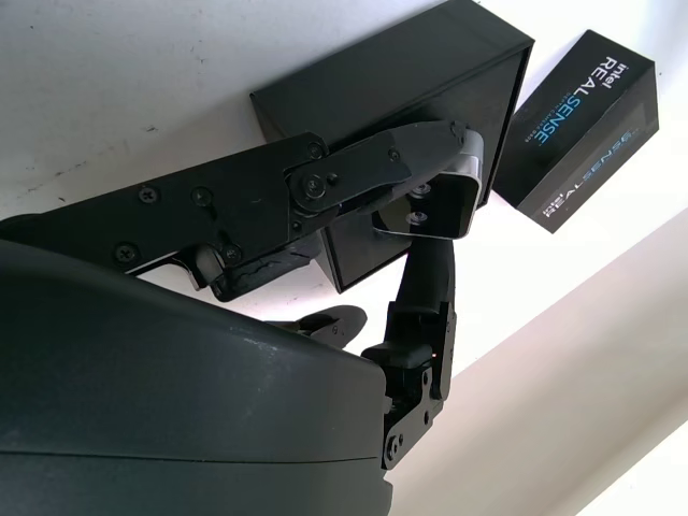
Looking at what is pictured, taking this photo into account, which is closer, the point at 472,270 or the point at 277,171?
the point at 277,171

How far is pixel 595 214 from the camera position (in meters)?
0.479

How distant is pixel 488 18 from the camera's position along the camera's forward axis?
14.0 cm

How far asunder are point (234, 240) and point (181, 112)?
0.227 ft

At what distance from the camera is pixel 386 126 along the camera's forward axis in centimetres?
12.4

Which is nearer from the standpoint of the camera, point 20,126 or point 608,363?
point 20,126

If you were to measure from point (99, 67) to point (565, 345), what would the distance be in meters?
1.120

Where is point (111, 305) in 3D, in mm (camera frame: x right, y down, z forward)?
(-29, 6, 51)

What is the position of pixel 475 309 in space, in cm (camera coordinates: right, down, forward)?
(13.9, 5.6, 47.8)

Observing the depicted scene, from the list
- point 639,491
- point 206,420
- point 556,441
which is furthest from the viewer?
point 556,441

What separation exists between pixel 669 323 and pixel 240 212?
4.004ft

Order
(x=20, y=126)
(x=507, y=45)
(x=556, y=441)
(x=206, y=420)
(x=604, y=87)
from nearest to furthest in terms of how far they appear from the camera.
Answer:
1. (x=206, y=420)
2. (x=20, y=126)
3. (x=507, y=45)
4. (x=604, y=87)
5. (x=556, y=441)

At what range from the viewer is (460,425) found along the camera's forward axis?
3.276 ft

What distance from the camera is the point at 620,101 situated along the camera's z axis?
0.686ft

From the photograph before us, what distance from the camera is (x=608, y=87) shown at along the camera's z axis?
0.209 metres

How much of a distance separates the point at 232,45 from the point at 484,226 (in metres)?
0.245

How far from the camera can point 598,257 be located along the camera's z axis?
66.0 cm

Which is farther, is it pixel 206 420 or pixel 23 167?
pixel 23 167

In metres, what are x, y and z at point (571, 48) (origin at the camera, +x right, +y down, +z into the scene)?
(0.115, -0.111, 0.221)

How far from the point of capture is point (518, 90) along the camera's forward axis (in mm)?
150

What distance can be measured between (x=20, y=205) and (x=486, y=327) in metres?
0.543

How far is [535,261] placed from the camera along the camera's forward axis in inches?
18.82
